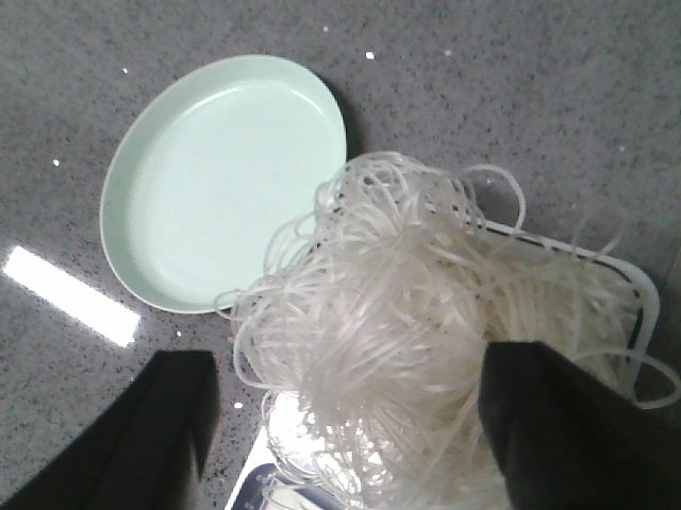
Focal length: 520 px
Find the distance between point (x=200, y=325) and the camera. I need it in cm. Somewhere near 33.1 cm.
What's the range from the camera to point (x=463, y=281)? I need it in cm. 18.1 cm.
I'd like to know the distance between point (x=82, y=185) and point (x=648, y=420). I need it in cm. 42.0 cm
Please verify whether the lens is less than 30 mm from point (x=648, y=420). No
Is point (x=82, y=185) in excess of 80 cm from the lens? No
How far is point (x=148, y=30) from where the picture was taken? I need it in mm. Roughly 443 mm from the viewpoint.
